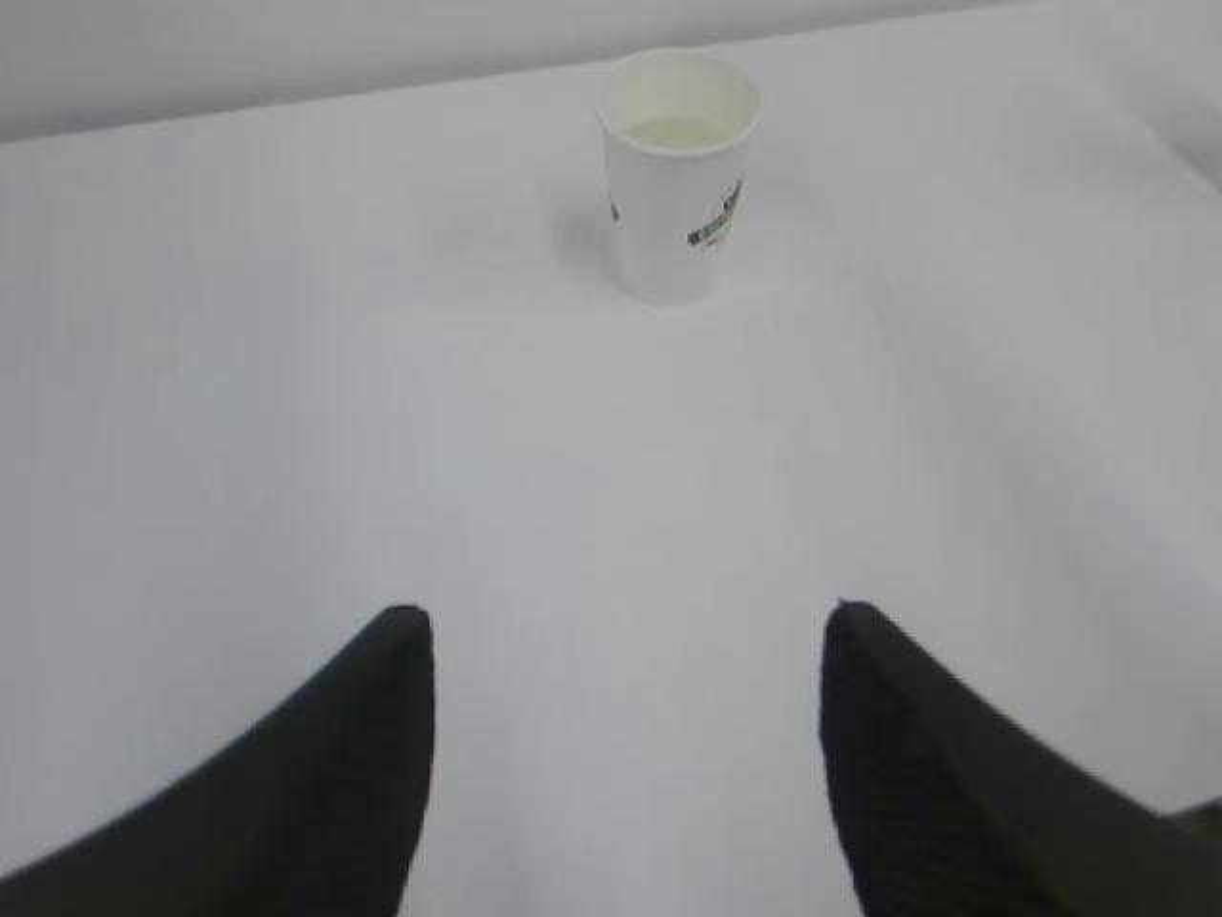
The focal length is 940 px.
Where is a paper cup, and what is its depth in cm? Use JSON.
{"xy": [676, 109], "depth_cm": 49.5}
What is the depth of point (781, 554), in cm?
42.8
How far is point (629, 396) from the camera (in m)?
0.490
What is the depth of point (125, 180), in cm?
60.3
